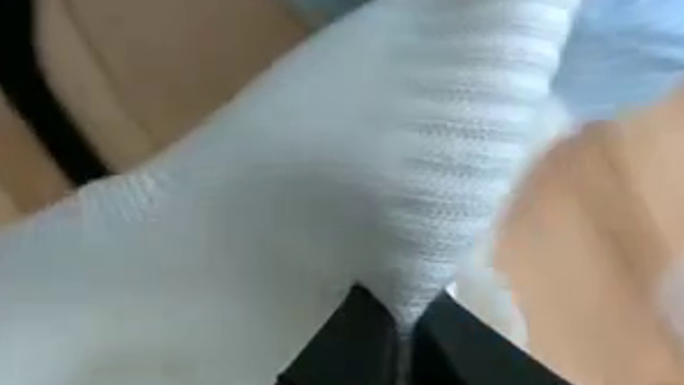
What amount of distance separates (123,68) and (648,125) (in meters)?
0.195

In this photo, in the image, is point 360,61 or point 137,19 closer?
point 360,61

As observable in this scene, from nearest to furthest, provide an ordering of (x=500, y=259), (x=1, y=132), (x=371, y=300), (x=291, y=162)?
(x=371, y=300) < (x=291, y=162) < (x=1, y=132) < (x=500, y=259)

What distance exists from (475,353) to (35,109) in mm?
184

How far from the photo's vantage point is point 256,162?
127 millimetres

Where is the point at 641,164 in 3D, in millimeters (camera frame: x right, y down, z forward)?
(116, -11, 292)

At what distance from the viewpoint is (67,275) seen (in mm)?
142

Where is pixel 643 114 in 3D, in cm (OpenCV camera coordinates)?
(11.6, -3.0, 28.8)

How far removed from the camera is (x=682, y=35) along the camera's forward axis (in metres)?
0.227

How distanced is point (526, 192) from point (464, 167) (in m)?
0.179

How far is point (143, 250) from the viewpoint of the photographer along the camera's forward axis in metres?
0.137

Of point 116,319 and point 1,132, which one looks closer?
point 116,319

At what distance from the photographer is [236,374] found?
0.443 feet

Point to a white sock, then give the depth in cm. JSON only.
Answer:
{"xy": [302, 275], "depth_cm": 12.3}

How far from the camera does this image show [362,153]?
4.51 inches

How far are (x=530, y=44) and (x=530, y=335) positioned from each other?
0.197 m

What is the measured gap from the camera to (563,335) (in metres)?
0.291

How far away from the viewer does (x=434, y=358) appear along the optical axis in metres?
0.083
